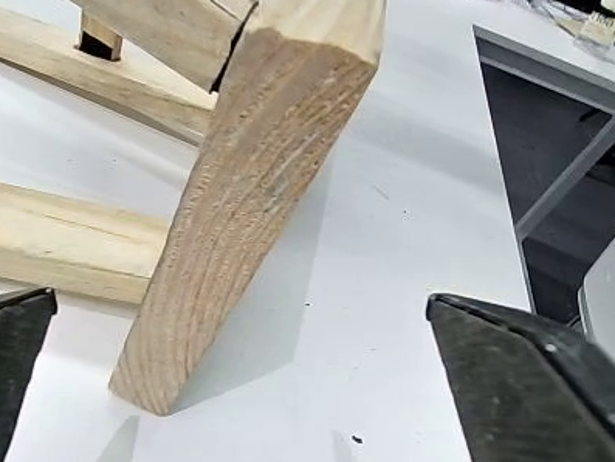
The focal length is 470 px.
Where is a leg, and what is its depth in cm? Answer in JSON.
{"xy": [302, 67], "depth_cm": 9.1}
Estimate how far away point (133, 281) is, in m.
0.189
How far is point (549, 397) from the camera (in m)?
0.062
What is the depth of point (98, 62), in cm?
29.7
